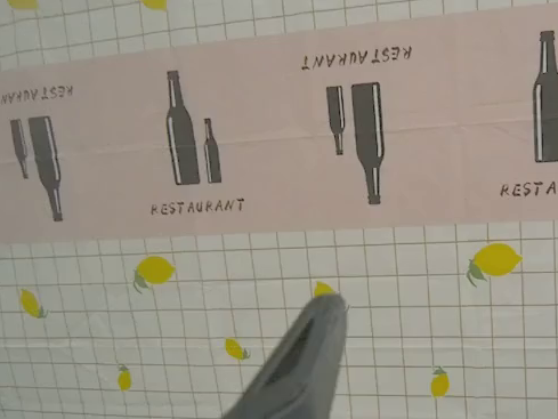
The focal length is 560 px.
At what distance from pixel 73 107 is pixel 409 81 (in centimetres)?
58.9

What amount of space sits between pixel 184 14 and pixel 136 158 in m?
0.249

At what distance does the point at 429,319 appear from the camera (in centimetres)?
85.3

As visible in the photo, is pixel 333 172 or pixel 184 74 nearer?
pixel 333 172

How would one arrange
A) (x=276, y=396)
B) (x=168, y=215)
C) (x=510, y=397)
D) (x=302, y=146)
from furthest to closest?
1. (x=168, y=215)
2. (x=302, y=146)
3. (x=510, y=397)
4. (x=276, y=396)

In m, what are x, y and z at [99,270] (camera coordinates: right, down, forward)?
(-0.309, 0.112, 1.117)

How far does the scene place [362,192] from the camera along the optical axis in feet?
2.916

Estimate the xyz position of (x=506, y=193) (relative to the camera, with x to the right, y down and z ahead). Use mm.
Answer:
(329, -27, 788)

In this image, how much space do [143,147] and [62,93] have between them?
0.179 metres

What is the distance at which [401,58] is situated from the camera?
85.1 cm

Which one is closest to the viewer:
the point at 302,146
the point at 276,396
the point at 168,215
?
the point at 276,396

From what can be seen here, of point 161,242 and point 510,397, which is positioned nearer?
point 510,397

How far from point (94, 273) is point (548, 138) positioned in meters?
0.821

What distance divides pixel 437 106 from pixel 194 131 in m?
0.406

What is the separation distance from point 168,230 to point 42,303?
0.313m

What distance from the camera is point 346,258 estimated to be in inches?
35.80

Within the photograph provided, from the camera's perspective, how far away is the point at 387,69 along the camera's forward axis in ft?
2.825

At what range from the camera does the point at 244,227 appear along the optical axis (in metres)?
0.983

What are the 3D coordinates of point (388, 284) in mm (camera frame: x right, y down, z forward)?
(169, 118, 879)

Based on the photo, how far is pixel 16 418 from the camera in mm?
1251

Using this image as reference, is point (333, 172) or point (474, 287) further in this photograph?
point (333, 172)

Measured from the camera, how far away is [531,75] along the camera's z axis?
2.514ft

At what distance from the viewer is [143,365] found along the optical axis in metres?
1.101
